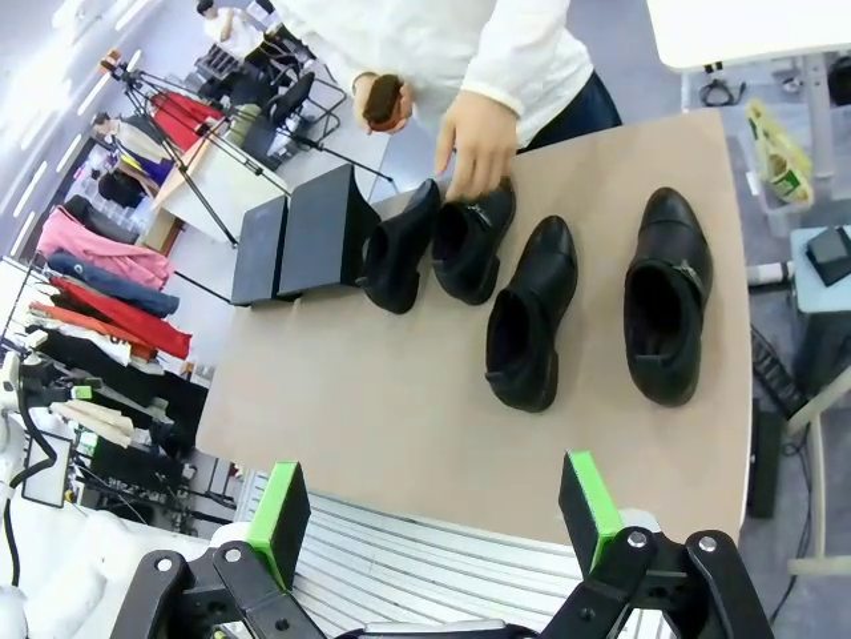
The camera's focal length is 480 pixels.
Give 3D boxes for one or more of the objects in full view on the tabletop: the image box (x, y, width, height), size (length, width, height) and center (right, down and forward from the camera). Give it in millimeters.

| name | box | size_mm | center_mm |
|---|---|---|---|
| black leather shoe | [624, 188, 89, 219] | [267, 80, 103] | [267, -42, 474] |
| black leather shoe | [485, 216, 93, 197] | [264, 73, 97] | [140, -20, 583] |
| black leather shoe | [432, 180, 84, 125] | [204, 74, 91] | [75, -122, 711] |

